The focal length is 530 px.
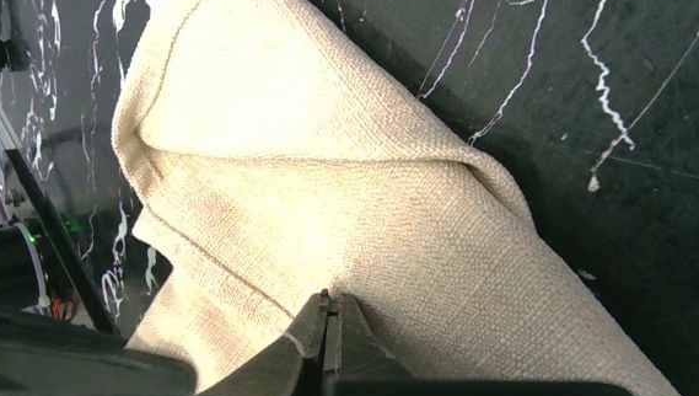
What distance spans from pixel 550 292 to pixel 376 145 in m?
0.046

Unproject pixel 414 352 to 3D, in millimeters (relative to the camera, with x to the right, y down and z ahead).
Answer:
(15, 36, 121)

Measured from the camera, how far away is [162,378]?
17.8cm

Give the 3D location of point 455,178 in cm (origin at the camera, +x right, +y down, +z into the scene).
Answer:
(2.1, -0.4, 10.7)

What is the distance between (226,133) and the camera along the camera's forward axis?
0.147 meters

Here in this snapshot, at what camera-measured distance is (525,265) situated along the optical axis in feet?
0.328

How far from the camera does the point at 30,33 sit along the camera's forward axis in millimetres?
335

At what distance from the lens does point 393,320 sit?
123 mm

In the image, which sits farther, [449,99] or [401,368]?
[449,99]

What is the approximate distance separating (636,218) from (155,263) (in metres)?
0.222

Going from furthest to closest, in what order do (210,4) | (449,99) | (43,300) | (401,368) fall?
(43,300) > (210,4) > (449,99) > (401,368)

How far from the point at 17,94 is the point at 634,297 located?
42.1 cm

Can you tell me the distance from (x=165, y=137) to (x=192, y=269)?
4.2 cm

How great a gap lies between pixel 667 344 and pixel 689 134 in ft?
0.122

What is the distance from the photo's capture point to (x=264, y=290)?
16.1cm

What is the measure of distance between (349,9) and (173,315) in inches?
4.78

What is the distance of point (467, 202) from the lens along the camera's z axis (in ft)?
0.348

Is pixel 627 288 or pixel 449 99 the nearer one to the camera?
pixel 627 288

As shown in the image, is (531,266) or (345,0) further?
(345,0)

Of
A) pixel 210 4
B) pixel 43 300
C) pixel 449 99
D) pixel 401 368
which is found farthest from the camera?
pixel 43 300

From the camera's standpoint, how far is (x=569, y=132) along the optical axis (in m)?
0.100

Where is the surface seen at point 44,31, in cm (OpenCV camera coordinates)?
(-17.4, -9.5, 31.3)

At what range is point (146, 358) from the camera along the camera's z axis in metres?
0.177
